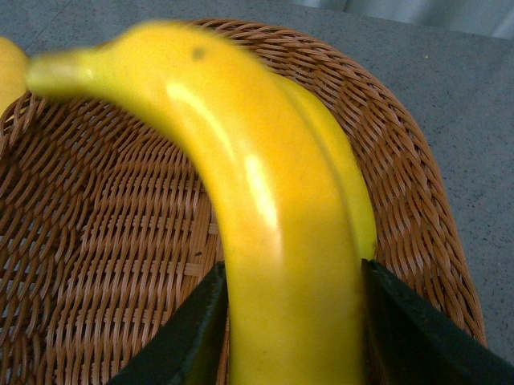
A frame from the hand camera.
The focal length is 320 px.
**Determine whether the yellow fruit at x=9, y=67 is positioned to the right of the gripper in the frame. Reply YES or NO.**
NO

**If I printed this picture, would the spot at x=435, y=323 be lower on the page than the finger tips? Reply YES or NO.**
YES

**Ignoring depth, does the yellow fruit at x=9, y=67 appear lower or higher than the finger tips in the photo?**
higher

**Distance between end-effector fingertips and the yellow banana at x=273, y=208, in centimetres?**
2.6 cm

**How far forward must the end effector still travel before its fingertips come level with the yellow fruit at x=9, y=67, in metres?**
0.185 m

